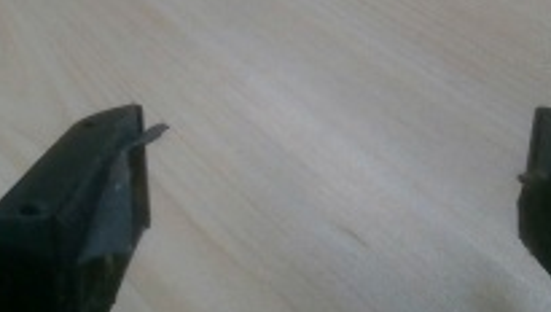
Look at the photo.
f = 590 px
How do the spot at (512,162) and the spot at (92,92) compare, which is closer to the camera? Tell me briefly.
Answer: The nearer one is the spot at (512,162).
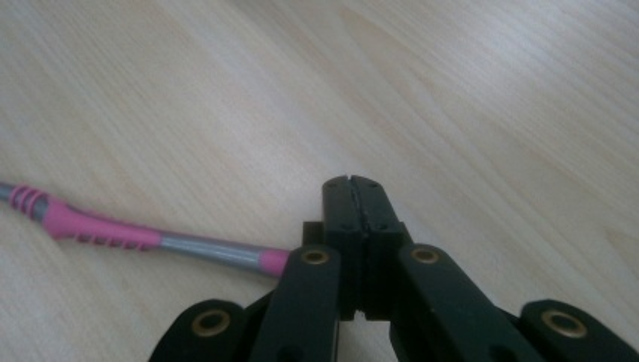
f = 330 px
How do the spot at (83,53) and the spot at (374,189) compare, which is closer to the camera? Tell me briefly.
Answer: The nearer one is the spot at (374,189).
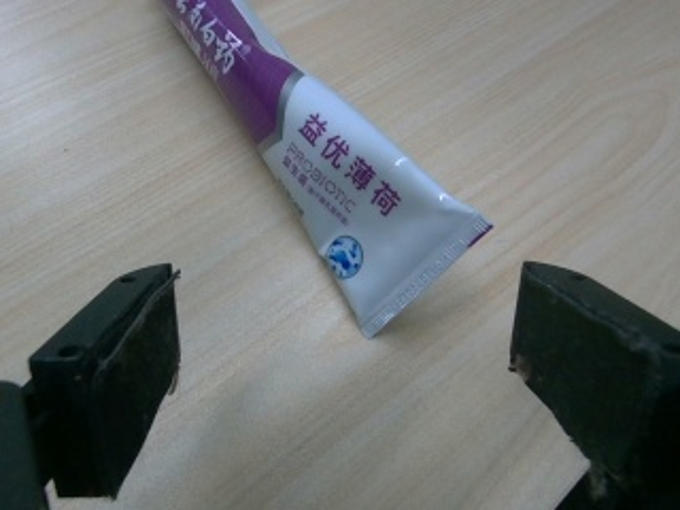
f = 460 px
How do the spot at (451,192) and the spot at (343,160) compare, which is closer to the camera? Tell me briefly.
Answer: The nearer one is the spot at (343,160).
